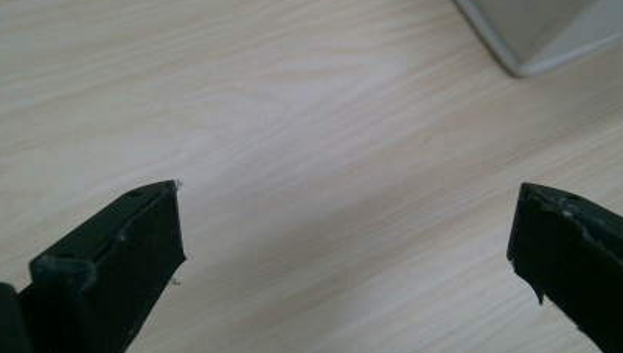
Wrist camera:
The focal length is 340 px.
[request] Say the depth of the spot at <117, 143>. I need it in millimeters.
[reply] Approximately 188mm.
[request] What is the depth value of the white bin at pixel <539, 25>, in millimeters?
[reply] About 187mm from the camera.
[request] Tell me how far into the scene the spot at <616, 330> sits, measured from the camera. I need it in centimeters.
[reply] About 6.3cm.
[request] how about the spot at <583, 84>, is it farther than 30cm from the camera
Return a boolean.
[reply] false
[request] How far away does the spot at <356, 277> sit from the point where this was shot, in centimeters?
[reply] It's 17.6cm away.
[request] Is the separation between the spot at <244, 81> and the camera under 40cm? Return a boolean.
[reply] true
